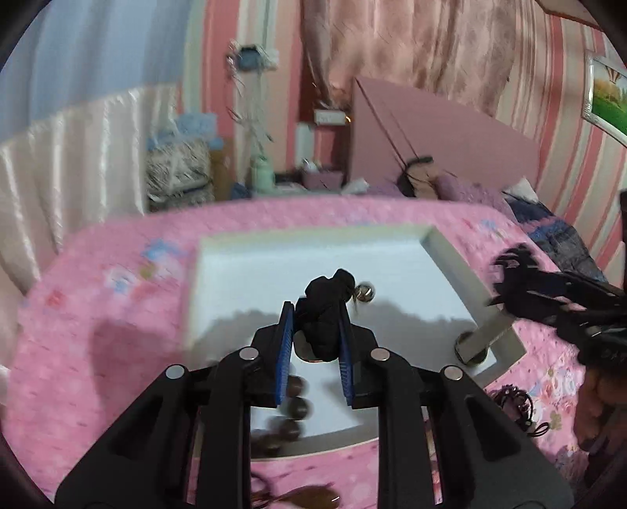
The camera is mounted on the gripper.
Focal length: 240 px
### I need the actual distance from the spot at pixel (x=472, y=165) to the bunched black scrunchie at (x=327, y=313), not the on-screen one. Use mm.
1565 millimeters

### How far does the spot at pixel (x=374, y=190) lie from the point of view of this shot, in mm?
1033 millimeters

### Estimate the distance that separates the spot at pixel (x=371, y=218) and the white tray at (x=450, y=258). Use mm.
140 millimeters

